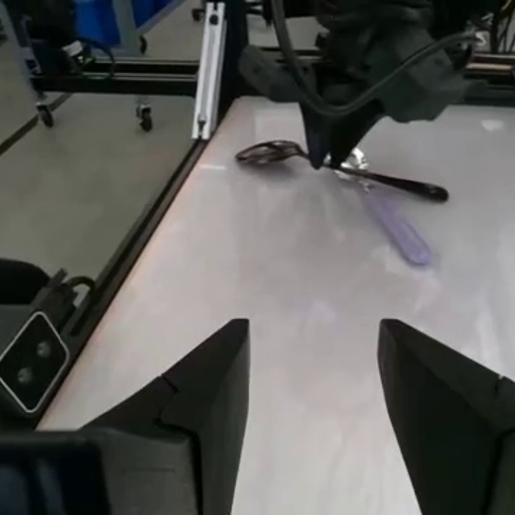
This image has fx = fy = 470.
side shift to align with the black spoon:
Left 16 millimeters
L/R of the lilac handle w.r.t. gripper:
Right
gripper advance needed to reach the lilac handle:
258 millimeters
